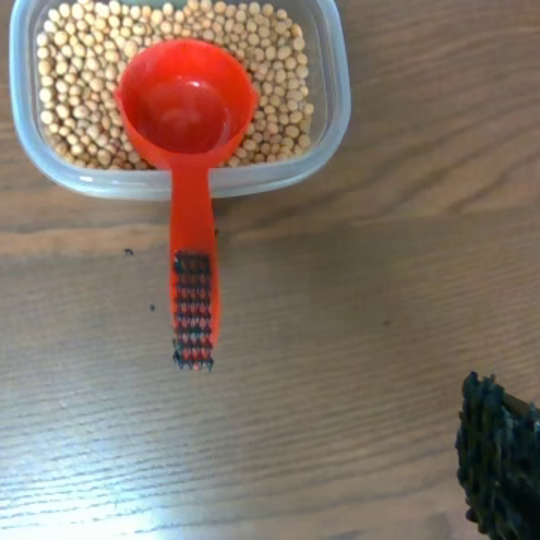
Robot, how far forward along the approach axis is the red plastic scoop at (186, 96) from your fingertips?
around 18.1 centimetres
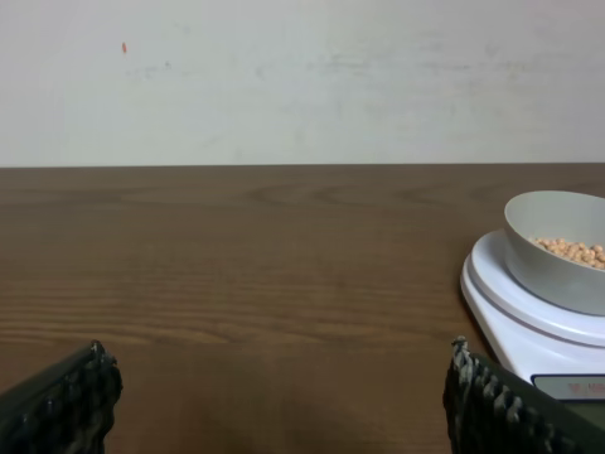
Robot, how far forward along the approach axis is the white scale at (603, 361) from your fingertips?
around 13.4 centimetres
